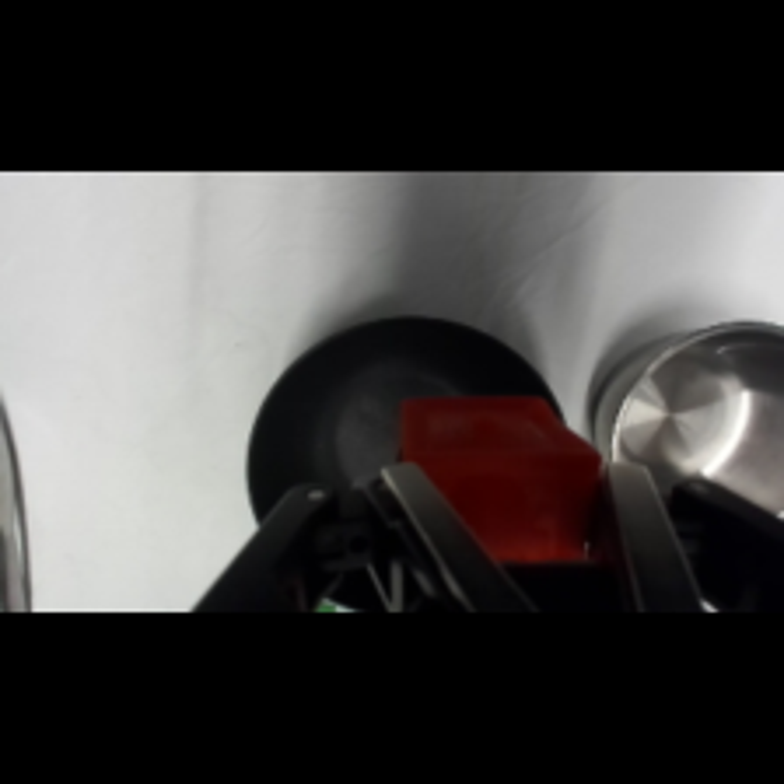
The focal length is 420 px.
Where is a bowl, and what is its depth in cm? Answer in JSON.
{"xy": [334, 411], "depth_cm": 28.0}
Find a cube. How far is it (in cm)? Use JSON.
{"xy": [498, 477], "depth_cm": 11.9}
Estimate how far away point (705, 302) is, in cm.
27.6
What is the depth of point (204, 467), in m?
0.290
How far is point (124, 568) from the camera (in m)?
0.304
